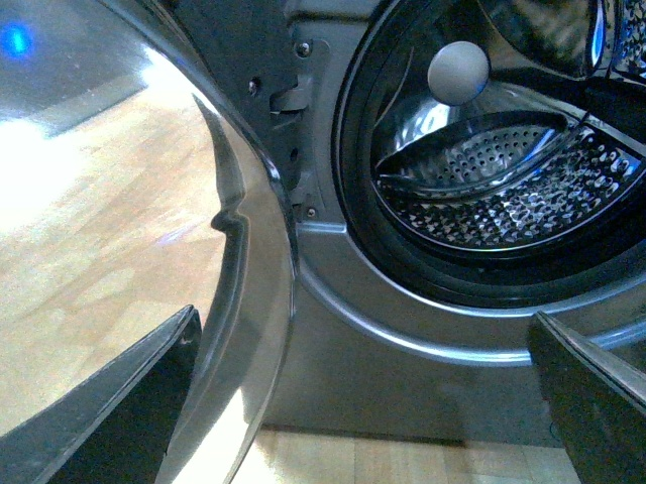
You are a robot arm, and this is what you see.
How far from the surface at x=446, y=310 is the surface at x=378, y=447?
(A) 11.1 inches
(B) 21.9 inches
-> (A)
Let me check the distance from the surface at x=229, y=316 to the surface at x=356, y=460.
(A) 17.3 inches
(B) 10.0 inches
-> (A)
Tell me the distance between the camera and the surface at x=567, y=151.
(A) 24.4 inches
(B) 40.5 inches
-> (A)
which is deeper the surface at x=366, y=150 or the surface at x=446, y=310
(A) the surface at x=366, y=150
(B) the surface at x=446, y=310
-> (B)
Who's closer to the camera, the surface at x=229, y=316 or the surface at x=378, y=447?
(A) the surface at x=229, y=316
(B) the surface at x=378, y=447
-> (A)
camera to the surface at x=356, y=460 distance pls
(A) 36.3 inches
(B) 23.9 inches
(C) 55.3 inches
(D) 84.1 inches
-> (B)
